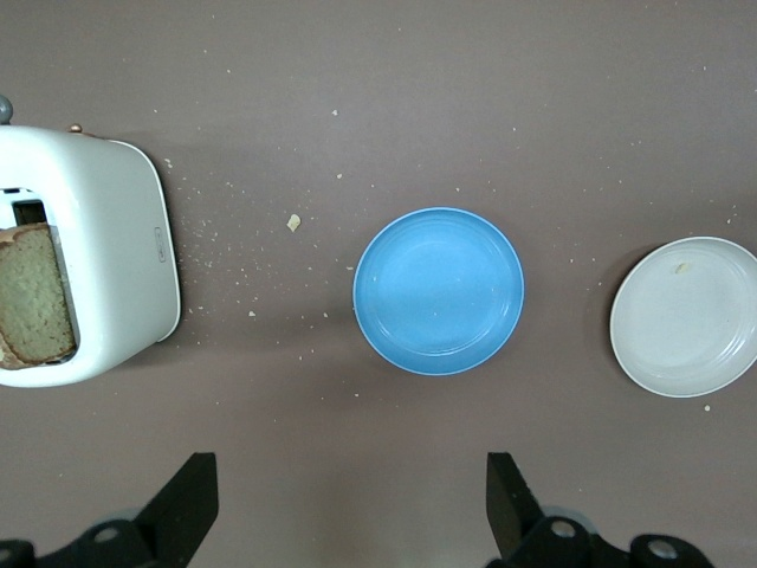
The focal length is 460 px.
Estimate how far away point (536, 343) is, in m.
0.57
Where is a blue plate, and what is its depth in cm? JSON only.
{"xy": [439, 290], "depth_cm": 55.1}
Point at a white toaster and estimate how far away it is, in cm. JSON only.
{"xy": [114, 260], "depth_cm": 40.9}
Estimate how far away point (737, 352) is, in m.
0.56
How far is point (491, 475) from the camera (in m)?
0.14
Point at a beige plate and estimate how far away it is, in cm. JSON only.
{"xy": [686, 316], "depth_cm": 54.4}
